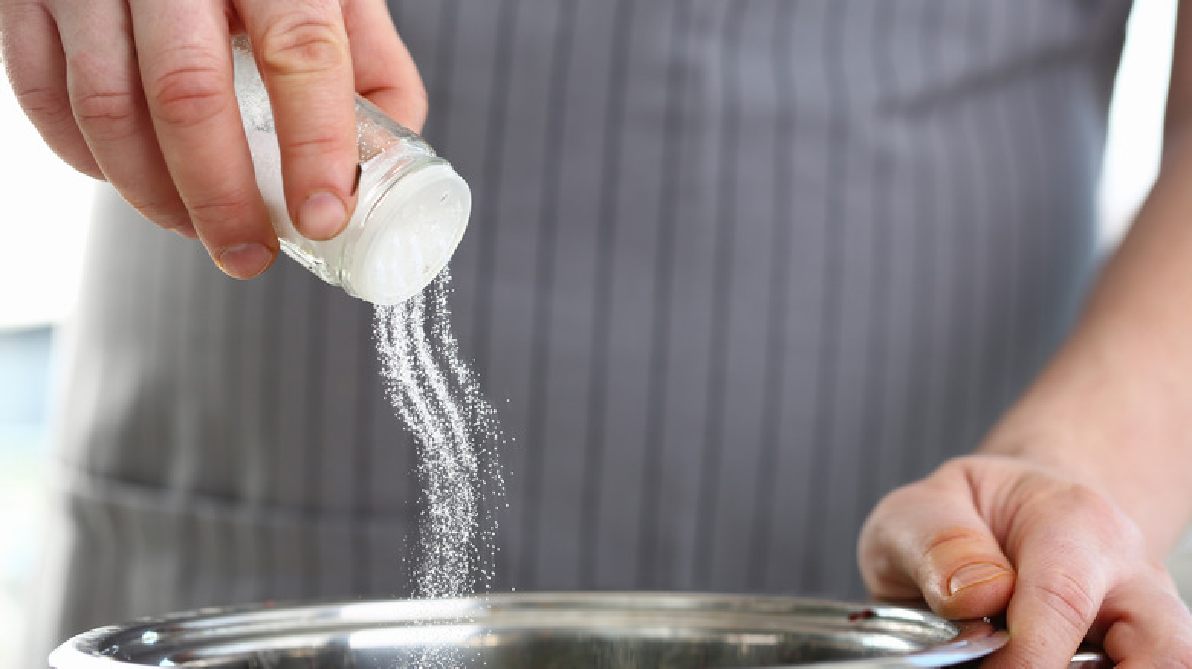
[INFO] the perforated shaker cap length: 1.5 in
